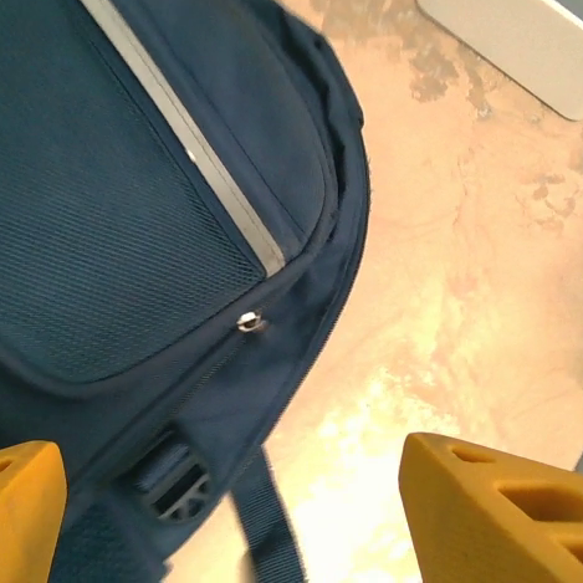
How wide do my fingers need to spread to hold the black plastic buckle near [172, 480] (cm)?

3.4

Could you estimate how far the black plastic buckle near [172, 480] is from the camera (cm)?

19.7

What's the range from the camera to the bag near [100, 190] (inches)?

6.8

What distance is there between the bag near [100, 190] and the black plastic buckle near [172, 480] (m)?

0.118

